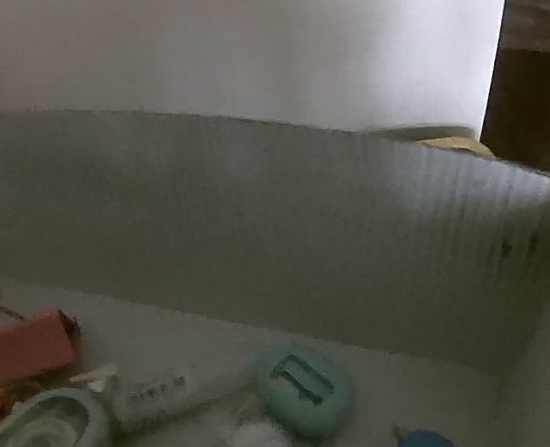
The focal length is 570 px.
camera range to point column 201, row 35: 943 mm.
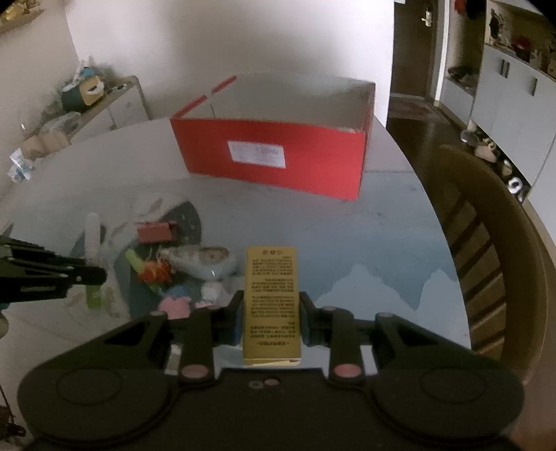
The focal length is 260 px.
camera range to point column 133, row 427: 36 mm.
